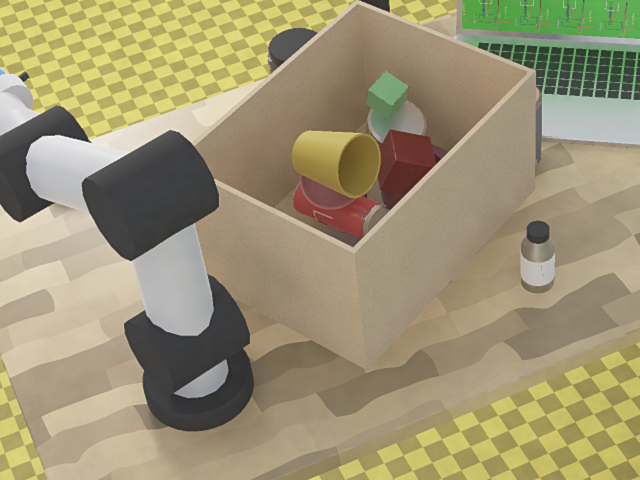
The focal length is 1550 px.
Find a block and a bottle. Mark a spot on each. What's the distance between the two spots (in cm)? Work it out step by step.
Block: at (387, 95), depth ≈ 216.8 cm
Bottle: at (537, 258), depth ≈ 202.9 cm
Difference across the image ≈ 29.6 cm
Depth difference = 216.8 - 202.9 = 13.9 cm
Total distance = sqrt(difference across the image^2 + depth difference^2) = sqrt(29.6^2 + 13.9^2) = 32.7 cm
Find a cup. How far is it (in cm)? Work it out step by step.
Position in the image: (338, 160)
Edge pixels: (292, 161), (379, 166)
Span in the image = sqrt((379 - 292)^2 + (166 - 161)^2) = 87 px
Actual span ≈ 11.4 cm
Depth = focal length * actual span / span in the image = 1550 * 11.4 / 87 = 203.1 cm
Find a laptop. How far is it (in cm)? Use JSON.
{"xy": [569, 61], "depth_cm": 238.6}
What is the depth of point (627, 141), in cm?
225.0
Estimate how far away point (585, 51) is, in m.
2.399
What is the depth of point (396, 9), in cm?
388.6
